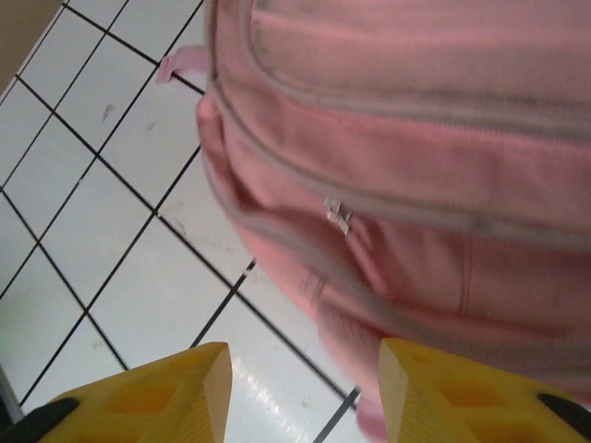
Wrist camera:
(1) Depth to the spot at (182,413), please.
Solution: 6.0 cm
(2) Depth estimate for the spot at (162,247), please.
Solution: 27.8 cm
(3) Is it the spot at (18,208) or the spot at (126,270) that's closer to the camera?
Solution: The spot at (126,270)
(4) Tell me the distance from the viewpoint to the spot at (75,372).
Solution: 28.5 cm
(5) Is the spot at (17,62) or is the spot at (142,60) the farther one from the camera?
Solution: The spot at (17,62)
